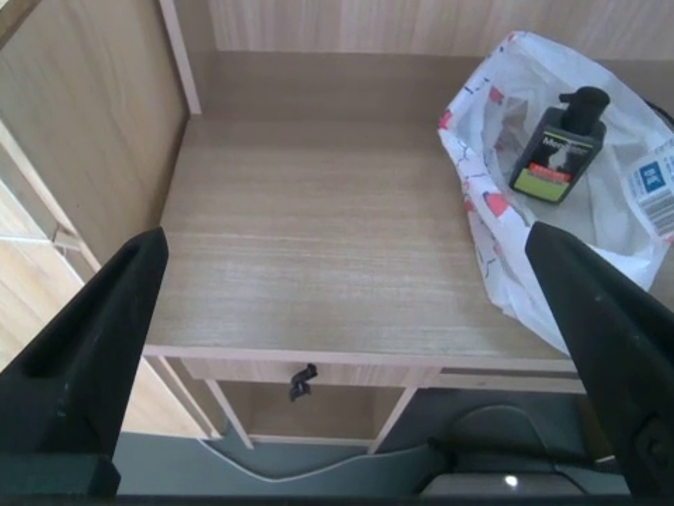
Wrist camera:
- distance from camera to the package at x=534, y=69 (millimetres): 525
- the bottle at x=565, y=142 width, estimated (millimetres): 62
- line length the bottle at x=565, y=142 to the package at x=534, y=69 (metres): 0.12
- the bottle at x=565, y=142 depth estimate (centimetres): 45
